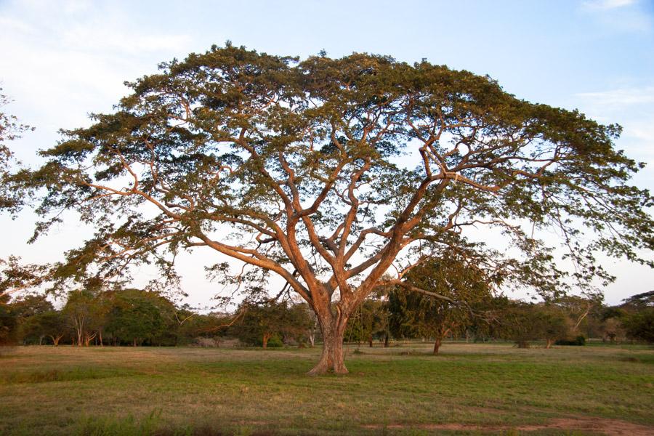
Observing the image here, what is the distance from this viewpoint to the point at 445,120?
15844mm

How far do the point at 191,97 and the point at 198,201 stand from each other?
3.47m

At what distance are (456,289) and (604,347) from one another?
38.2m

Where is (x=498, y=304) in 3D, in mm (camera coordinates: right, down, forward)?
(6398, 3219, 19203)

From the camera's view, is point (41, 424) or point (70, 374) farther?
point (70, 374)

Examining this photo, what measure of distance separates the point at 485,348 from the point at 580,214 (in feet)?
128

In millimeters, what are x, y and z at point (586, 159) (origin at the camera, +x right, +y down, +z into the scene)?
(6935, -1566, 13750)

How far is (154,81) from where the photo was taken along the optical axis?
16.1 metres

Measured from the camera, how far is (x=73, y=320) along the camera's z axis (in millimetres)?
61406

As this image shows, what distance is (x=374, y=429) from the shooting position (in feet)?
26.8

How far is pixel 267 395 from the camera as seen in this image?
1273 centimetres

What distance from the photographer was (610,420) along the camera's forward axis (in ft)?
31.7

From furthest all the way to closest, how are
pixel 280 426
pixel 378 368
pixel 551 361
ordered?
1. pixel 551 361
2. pixel 378 368
3. pixel 280 426

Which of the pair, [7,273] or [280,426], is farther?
[7,273]

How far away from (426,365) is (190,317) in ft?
37.9

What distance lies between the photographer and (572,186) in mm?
13477

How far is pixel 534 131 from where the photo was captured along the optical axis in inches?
559

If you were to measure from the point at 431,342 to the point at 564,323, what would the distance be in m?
34.7

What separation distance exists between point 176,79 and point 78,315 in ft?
156

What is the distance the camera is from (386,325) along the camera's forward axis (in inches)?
1197

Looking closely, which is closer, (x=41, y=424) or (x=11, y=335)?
(x=41, y=424)

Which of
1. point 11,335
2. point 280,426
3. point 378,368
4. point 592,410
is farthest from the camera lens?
point 11,335

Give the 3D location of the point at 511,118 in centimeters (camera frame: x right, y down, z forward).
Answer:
(506, -274, 1411)
